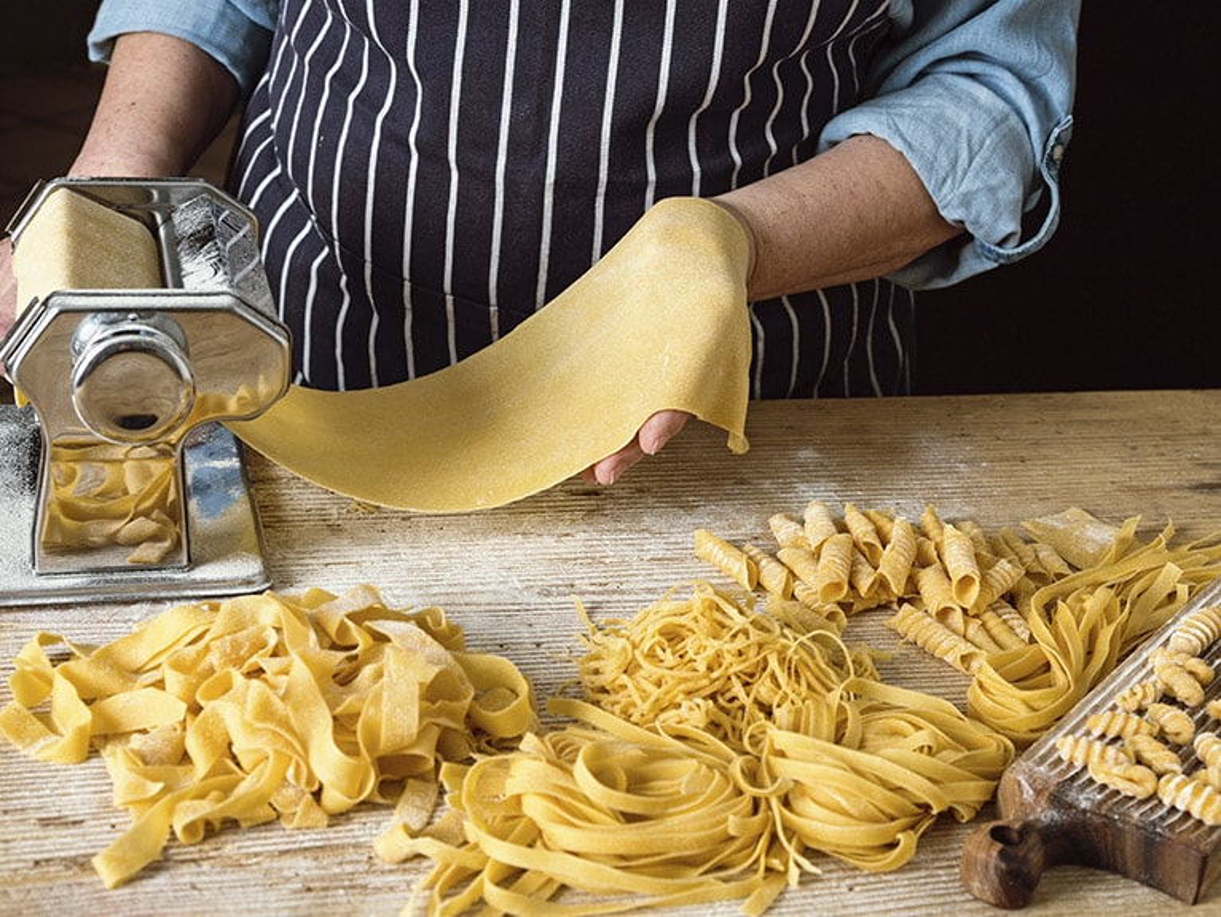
**Is the machine knob further away from the camera than the surface at (601, 493)? True or false?**
false

**Is the rolled pasta sheet seen at (547, 380) farther from the camera than the surface at (305, 734), or is it the other way around? Tell me briefly.**
The rolled pasta sheet seen at (547, 380), it's more distant.

**From the yellow egg pasta seen at (936, 638), how far is the machine knob seen at (131, 377)? No need to be exact. Tell me briefly.**
roughly 397mm

**How far is the yellow egg pasta seen at (936, 638) from me, looking through this camera? No need to be exact. Tell me briefly.**
It's roughly 1127mm from the lens.

